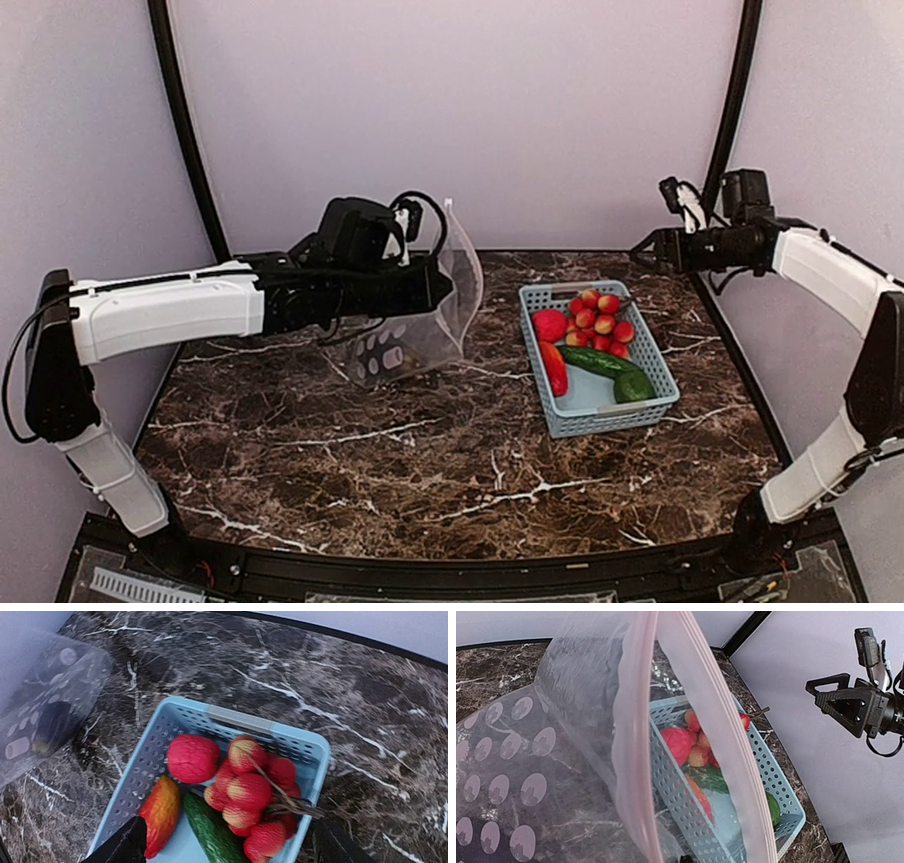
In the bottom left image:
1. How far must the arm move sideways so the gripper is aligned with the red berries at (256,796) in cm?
right by 2.2
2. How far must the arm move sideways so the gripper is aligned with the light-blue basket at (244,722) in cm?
right by 1.4
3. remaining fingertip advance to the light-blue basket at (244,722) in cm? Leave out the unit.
17.3
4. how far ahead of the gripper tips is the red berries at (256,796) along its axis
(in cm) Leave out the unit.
8.9
